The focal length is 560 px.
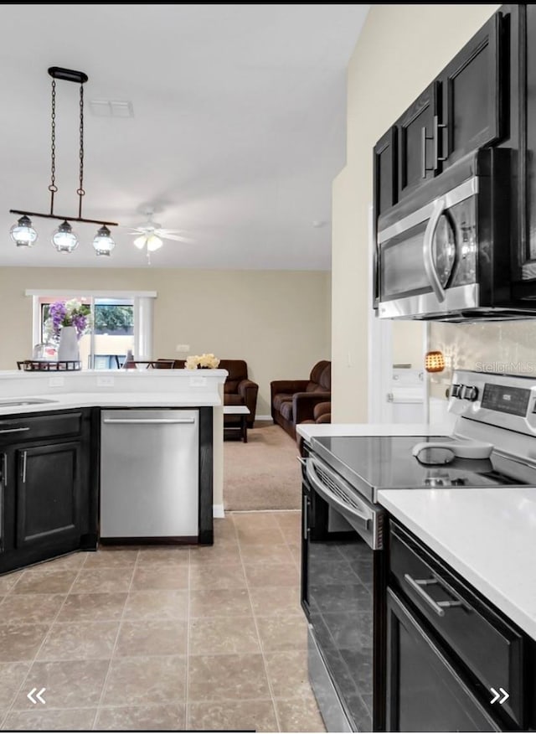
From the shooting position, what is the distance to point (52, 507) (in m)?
3.15

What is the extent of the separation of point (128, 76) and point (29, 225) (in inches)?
44.0

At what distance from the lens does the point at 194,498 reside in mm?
3404

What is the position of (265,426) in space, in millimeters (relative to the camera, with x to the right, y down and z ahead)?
(-44, 889, 8500)

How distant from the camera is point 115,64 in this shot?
3285 millimetres

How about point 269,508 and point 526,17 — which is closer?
point 526,17

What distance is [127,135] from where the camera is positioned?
434 cm

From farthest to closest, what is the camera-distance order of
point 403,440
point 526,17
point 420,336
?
1. point 420,336
2. point 403,440
3. point 526,17

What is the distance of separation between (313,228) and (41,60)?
4205 mm

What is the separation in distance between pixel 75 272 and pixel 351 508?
27.4 ft

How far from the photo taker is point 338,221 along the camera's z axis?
380cm

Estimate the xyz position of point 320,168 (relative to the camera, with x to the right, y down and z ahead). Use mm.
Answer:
(476, -1802, 5137)

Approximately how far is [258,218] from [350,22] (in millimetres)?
3588

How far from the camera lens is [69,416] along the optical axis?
323cm

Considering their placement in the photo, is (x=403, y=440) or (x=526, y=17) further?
(x=403, y=440)

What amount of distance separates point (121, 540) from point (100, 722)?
1.65 metres

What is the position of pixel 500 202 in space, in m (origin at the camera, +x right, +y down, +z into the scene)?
(0.53, -0.38, 1.29)

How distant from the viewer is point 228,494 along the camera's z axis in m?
4.56

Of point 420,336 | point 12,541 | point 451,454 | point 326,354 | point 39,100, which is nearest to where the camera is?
point 451,454

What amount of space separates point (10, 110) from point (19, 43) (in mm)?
943

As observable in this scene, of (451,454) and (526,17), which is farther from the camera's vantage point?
(451,454)

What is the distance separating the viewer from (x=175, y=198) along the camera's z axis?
5.83 meters

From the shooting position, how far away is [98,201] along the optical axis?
6000mm
